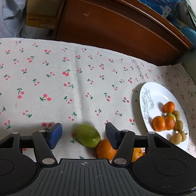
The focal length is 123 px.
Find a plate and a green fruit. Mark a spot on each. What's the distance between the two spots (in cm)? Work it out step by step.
Plate: at (155, 94), depth ~ 28.4 cm
Green fruit: at (88, 135), depth ~ 15.4 cm
Offset in the image plane ~ 18.8 cm
Depth offset = 28.4 - 15.4 = 13.0 cm
Straight-line distance = sqrt(offset in the image plane**2 + depth offset**2) = sqrt(18.8**2 + 13.0**2) = 22.9 cm
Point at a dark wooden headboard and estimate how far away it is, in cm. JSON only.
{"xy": [117, 28], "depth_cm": 30.2}
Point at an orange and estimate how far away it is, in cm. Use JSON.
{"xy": [105, 149], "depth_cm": 14.7}
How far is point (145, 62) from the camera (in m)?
0.355
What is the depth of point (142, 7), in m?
0.227
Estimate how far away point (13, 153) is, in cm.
6.2
